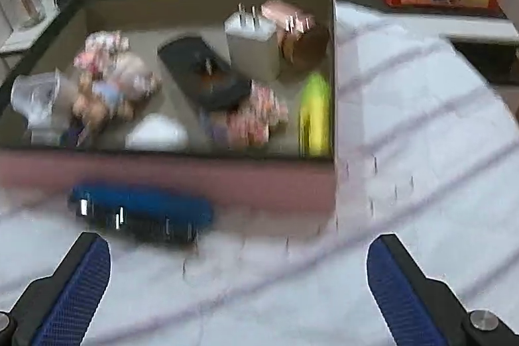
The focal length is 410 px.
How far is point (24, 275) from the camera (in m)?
0.25
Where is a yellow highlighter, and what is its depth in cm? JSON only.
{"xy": [315, 100], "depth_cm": 28.8}
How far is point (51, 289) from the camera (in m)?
0.08
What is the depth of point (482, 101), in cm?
29.3
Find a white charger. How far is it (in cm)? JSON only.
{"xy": [252, 43], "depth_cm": 31.7}
